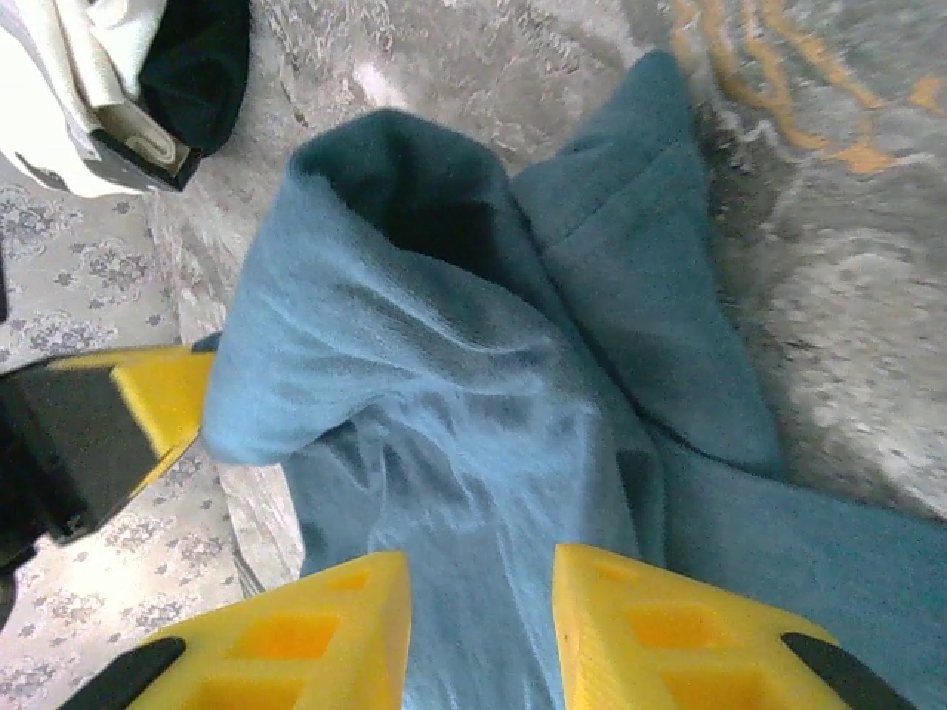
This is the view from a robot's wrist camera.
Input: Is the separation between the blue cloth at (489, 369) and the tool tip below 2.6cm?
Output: no
